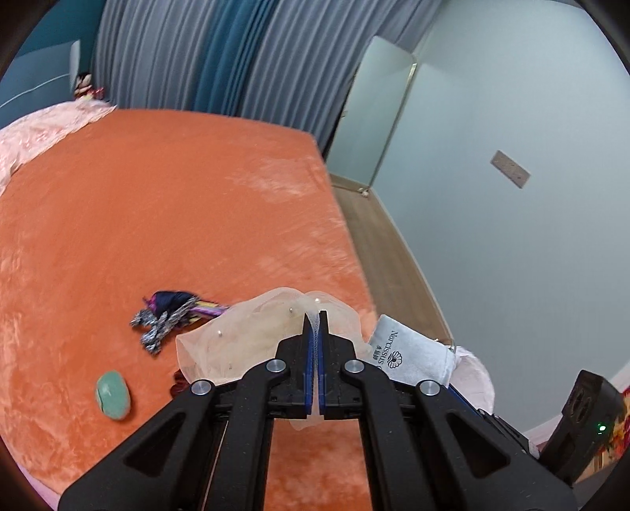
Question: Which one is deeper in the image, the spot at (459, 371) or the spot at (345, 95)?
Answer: spot at (345, 95)

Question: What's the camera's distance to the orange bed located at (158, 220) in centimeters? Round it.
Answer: 50

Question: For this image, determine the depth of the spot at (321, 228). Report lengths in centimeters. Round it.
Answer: 68

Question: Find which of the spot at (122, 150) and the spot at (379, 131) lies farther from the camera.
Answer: spot at (379, 131)

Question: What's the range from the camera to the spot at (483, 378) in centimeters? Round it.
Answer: 43

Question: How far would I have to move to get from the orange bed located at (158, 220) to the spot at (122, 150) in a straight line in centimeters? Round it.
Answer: 54

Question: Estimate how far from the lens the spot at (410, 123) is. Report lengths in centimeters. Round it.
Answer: 169

